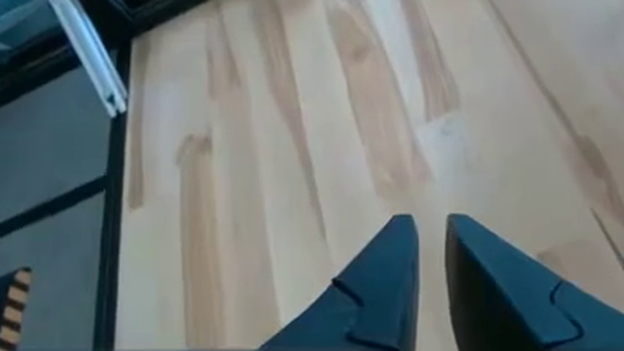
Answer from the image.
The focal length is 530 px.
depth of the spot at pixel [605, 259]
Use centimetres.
29.8 cm.

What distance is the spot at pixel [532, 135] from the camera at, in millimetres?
357 mm.

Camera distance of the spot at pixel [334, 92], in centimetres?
46.3 cm.

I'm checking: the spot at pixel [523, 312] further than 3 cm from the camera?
Yes.

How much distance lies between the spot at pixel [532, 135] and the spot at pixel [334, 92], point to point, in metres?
0.176 m.

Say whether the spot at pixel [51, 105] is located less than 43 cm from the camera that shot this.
No.

